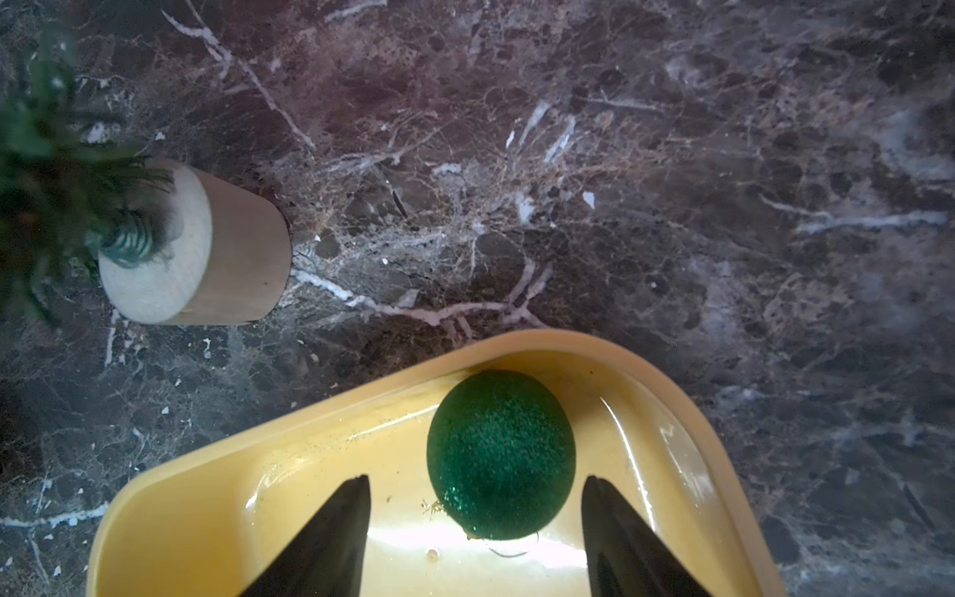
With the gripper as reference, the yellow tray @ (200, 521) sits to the left.
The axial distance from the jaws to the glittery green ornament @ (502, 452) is 0.6 inches.
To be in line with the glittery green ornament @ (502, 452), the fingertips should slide 0.3 inches to the right.
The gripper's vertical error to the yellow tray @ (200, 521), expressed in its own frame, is 2.8 inches down.
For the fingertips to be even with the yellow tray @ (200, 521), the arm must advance 1.5 inches.
